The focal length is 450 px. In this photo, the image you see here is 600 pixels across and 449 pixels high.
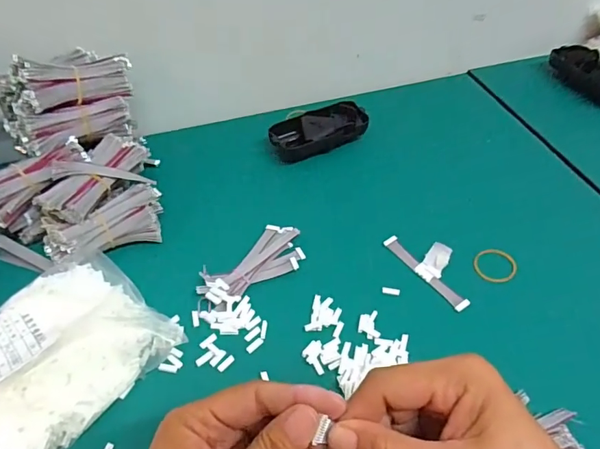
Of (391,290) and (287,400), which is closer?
(287,400)

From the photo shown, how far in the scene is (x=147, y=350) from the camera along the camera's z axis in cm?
33.6

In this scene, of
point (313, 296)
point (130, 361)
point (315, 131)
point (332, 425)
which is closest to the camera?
point (332, 425)

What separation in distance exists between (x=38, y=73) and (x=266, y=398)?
0.34 metres

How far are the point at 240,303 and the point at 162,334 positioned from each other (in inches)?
2.54

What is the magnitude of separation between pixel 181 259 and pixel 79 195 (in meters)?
0.10

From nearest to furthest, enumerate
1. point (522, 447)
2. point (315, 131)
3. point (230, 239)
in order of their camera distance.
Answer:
point (522, 447) < point (230, 239) < point (315, 131)

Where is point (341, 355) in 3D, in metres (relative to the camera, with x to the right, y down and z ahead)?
(0.031, 0.098, 0.332)

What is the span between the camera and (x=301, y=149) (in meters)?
0.50

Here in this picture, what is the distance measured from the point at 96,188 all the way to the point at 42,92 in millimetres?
93

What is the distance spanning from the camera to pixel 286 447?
0.666 ft

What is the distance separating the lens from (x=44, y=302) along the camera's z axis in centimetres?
34.4

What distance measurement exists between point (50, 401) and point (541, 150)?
51.6cm

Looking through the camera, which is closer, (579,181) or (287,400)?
(287,400)

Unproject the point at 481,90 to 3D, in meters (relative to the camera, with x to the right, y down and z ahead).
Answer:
(0.229, -0.168, 0.559)

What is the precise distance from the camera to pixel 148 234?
407mm

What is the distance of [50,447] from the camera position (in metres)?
0.29

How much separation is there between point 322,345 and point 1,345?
0.23m

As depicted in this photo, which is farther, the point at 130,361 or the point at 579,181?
the point at 579,181

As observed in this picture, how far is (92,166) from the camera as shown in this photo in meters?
0.40

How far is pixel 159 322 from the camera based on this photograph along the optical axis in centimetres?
35.1

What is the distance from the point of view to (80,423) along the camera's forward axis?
29.8cm

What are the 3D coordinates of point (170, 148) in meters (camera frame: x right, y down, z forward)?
(-0.150, -0.088, 0.515)
